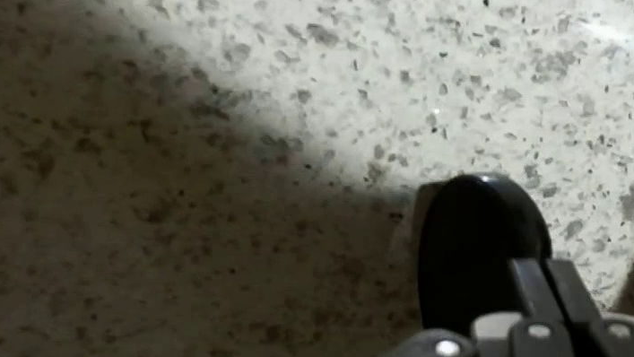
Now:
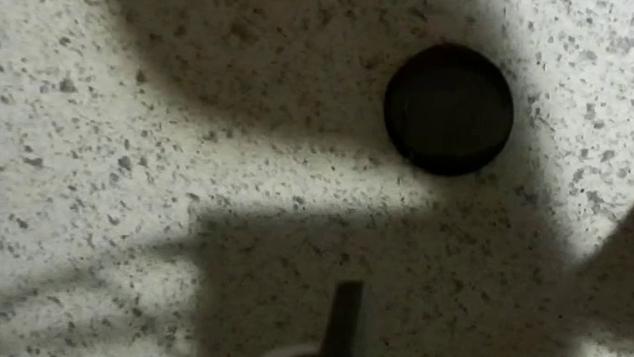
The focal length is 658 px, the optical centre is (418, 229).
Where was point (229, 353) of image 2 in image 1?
out of view
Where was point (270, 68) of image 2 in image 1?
out of view
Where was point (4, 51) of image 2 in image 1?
out of view
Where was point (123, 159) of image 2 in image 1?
out of view
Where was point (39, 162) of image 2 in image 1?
out of view
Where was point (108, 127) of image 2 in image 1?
out of view
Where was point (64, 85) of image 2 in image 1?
out of view
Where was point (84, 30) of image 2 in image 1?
out of view
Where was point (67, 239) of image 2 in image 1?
out of view
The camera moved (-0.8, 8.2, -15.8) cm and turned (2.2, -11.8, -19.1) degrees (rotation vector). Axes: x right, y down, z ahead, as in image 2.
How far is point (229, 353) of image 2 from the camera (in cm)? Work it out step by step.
Match in image 1: out of view, so can't triangulate
Estimated depth ≈ 49.1 cm
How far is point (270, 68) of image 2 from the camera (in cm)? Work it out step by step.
Match in image 1: out of view, so can't triangulate
Estimated depth ≈ 40.7 cm
